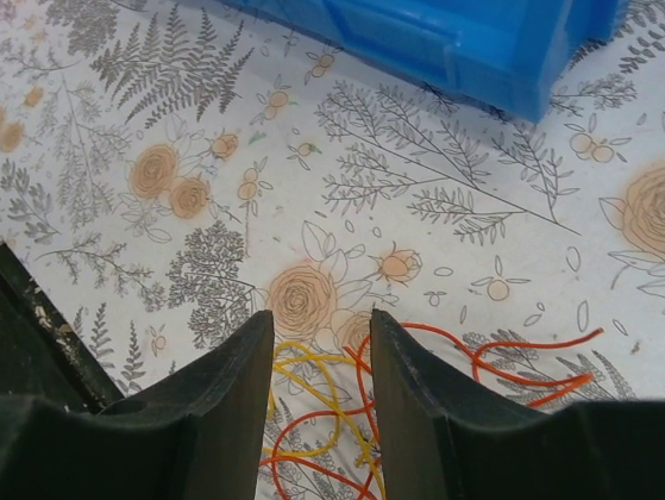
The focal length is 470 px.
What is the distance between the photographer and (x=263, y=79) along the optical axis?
29.7 centimetres

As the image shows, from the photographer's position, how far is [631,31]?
218 mm

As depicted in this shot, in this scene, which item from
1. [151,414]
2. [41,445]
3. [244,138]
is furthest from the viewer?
[244,138]

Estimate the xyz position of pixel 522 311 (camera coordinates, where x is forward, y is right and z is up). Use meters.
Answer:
(0.201, 0.082, -0.026)

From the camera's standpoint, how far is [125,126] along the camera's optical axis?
33.6 centimetres

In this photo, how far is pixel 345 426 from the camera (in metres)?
0.215

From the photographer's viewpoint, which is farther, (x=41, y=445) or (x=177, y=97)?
(x=177, y=97)

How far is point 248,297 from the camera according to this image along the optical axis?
0.255 m

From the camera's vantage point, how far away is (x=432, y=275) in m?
0.221

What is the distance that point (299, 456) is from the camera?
21.9 cm

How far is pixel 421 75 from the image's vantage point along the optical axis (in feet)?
0.732

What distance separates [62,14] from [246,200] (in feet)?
0.970

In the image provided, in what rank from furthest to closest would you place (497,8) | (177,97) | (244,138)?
(177,97), (244,138), (497,8)

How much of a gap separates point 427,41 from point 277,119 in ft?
0.367

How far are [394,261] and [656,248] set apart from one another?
4.28 inches

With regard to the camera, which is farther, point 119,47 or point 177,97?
point 119,47

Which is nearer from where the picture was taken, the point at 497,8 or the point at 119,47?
the point at 497,8

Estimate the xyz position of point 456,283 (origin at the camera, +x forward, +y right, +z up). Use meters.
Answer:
(0.215, 0.057, -0.016)

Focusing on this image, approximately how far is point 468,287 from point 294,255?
9.2 cm

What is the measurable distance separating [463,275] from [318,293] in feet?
0.238

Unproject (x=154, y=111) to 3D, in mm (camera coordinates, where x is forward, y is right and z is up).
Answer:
(329, -126, 98)

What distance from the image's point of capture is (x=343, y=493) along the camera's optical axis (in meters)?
0.207

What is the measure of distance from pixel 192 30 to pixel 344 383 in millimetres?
273
